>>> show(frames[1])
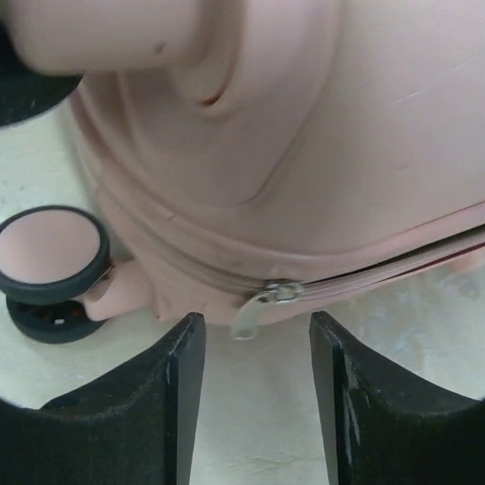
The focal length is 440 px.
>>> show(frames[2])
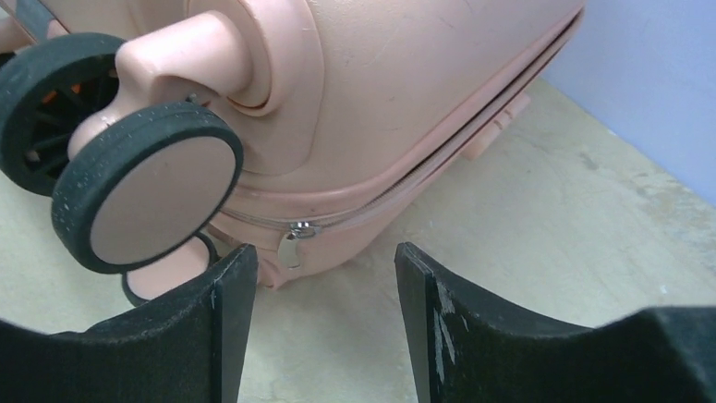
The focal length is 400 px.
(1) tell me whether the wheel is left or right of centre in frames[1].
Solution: left
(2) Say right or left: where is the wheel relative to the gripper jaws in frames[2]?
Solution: left
